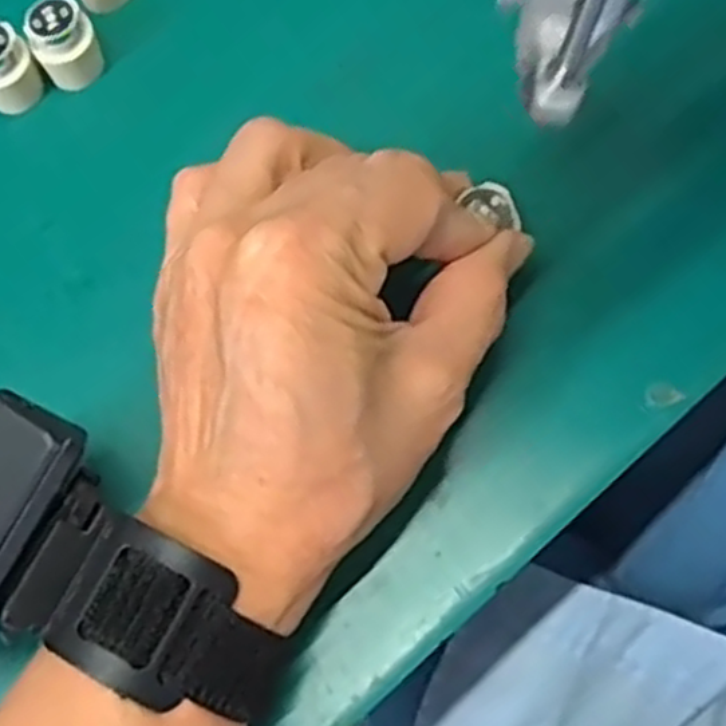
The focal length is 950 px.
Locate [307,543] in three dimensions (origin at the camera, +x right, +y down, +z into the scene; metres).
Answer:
(-0.013, 0.042, 0.220)

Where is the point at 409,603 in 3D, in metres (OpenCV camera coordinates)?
(0.012, 0.066, 0.261)

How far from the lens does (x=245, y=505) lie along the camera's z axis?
0.218m

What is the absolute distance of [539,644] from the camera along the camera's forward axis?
0.429 meters

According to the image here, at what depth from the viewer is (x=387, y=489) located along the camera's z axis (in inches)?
8.84

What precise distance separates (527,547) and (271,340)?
0.345 ft

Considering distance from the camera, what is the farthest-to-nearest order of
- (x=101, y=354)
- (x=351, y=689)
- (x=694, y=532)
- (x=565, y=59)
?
(x=694, y=532) > (x=101, y=354) > (x=351, y=689) > (x=565, y=59)

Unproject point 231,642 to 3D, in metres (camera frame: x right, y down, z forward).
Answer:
(-0.030, 0.063, 0.212)

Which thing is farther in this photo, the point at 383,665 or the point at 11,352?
the point at 11,352

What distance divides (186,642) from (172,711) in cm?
1.6

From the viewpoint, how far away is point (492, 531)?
0.882 feet

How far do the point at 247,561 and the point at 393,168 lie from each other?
9.8cm

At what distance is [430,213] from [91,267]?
0.131 metres

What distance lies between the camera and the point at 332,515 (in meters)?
0.219

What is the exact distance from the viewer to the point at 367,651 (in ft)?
0.845

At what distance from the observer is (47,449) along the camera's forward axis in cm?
22.7

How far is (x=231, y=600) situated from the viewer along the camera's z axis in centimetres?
21.4

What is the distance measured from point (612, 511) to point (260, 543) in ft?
1.080

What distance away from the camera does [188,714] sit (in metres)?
0.210

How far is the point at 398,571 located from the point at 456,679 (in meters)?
0.200

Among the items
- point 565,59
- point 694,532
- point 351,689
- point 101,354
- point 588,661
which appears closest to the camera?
point 565,59

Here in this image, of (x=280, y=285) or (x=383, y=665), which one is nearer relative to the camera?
(x=280, y=285)

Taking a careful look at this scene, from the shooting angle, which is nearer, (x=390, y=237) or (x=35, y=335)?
(x=390, y=237)
